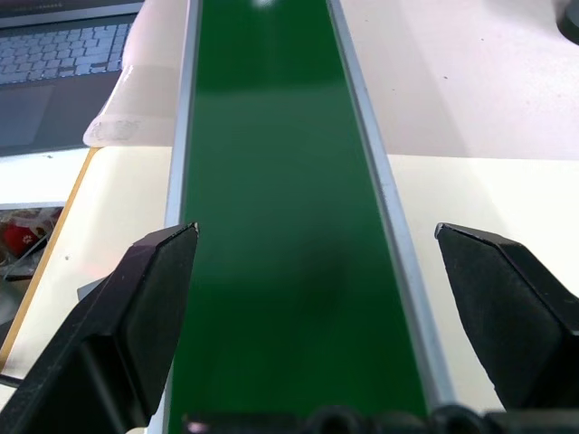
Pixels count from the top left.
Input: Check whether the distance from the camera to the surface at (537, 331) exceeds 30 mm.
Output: Yep
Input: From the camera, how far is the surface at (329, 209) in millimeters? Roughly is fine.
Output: Approximately 137 mm
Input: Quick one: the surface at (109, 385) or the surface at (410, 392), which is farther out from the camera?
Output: The surface at (410, 392)
